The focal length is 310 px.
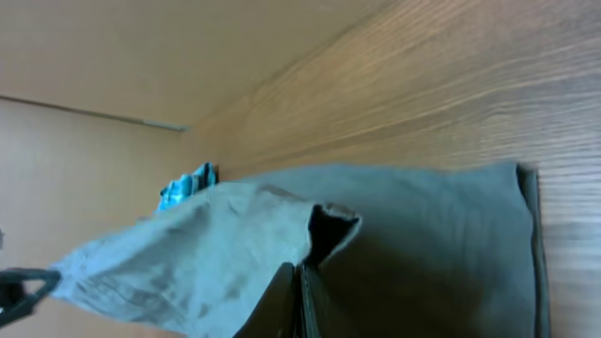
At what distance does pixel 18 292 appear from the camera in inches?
15.09

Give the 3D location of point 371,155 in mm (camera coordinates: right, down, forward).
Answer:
(81, -14, 334)

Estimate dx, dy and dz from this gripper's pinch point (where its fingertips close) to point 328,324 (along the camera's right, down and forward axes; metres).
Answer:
(0.006, -0.005, -0.037)

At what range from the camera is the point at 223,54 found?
51.4 cm

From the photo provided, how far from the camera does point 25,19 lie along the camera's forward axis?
46.0cm

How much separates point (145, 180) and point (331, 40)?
2.546ft

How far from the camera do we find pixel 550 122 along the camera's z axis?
21.2 cm

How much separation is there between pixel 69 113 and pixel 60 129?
5.2cm

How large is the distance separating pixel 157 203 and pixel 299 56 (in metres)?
0.72

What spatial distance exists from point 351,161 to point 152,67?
0.45m

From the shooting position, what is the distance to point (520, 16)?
0.24 m

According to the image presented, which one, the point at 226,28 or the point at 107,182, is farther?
the point at 107,182

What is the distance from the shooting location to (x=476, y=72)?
262 mm

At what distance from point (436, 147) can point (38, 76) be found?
31.83 inches

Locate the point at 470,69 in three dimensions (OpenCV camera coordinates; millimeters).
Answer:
(152, -87, 268)

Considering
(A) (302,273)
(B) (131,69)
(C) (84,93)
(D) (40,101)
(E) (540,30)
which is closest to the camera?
(A) (302,273)

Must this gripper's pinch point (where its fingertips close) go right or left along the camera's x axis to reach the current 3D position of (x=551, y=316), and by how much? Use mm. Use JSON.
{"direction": "right", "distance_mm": 158}

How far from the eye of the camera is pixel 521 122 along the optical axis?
22.6 centimetres

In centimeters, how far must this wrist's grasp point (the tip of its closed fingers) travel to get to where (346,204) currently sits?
24.2

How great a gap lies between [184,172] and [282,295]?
33.66 inches

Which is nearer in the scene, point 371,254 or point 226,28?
point 371,254

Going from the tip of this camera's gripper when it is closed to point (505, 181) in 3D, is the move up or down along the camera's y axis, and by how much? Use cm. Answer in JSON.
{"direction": "up", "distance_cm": 2.5}

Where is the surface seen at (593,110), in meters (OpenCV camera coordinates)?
(0.191, -0.037, 0.196)

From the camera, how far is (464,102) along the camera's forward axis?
265mm

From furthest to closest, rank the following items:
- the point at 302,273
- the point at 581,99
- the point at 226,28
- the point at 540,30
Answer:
the point at 226,28, the point at 540,30, the point at 581,99, the point at 302,273

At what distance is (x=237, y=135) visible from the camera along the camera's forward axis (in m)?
0.63

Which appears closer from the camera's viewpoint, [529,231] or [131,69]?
[529,231]
